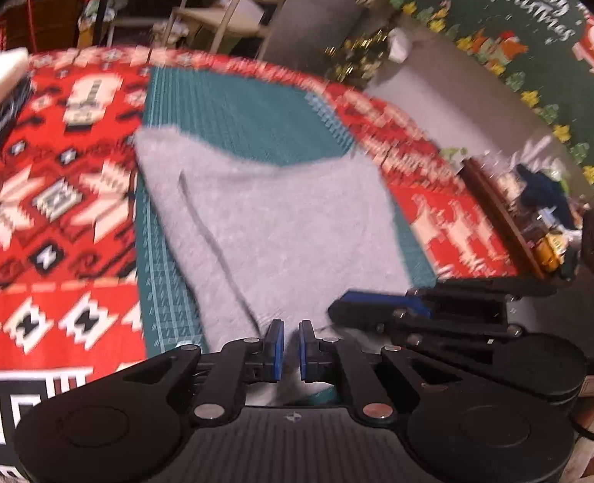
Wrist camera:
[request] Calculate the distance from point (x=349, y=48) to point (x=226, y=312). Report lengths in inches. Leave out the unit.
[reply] 67.4
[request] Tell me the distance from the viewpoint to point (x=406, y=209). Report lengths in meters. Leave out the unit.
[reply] 0.391
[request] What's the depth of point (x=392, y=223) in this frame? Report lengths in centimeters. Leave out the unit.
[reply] 33.1
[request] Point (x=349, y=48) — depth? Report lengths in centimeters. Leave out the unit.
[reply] 136.7
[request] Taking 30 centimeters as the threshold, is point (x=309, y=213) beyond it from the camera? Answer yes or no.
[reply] No.
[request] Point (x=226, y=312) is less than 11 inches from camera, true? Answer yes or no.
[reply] Yes.
